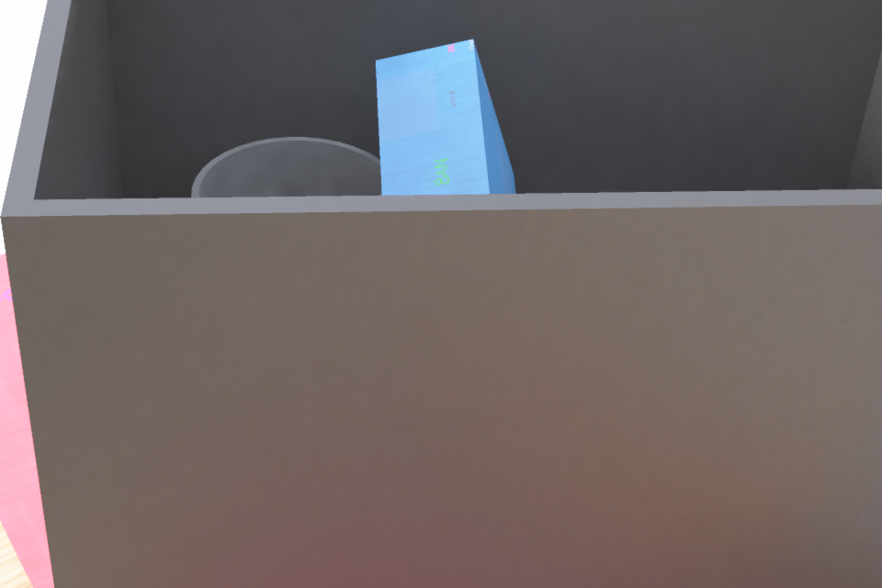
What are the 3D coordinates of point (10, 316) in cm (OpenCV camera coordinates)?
(-21.2, 1.1, 74.3)

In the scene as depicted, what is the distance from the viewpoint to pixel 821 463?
1.736 feet

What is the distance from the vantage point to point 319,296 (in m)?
0.461

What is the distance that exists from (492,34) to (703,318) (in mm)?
255

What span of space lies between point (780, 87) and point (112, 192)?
0.321 meters

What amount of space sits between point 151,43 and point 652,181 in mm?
255

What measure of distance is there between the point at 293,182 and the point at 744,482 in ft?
0.864

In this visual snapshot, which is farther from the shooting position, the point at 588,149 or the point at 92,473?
the point at 588,149

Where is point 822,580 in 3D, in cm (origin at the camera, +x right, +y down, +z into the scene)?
(14.4, 10.8, 56.8)

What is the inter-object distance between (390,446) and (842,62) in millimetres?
346

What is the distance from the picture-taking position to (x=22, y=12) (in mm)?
2774

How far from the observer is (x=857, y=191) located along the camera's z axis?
18.40 inches

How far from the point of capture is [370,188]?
676 millimetres

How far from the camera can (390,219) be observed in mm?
446

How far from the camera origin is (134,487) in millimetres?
501

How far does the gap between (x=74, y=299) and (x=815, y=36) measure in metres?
0.408

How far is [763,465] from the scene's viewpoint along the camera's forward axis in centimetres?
52.7

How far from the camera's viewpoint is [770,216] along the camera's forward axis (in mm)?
461

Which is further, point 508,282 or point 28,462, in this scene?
point 28,462

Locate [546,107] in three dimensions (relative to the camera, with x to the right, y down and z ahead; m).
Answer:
(0.050, -0.089, 0.723)

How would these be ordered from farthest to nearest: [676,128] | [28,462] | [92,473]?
[676,128] > [28,462] > [92,473]

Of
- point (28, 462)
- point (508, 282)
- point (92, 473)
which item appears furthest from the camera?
point (28, 462)

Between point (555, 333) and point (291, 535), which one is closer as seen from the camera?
point (555, 333)
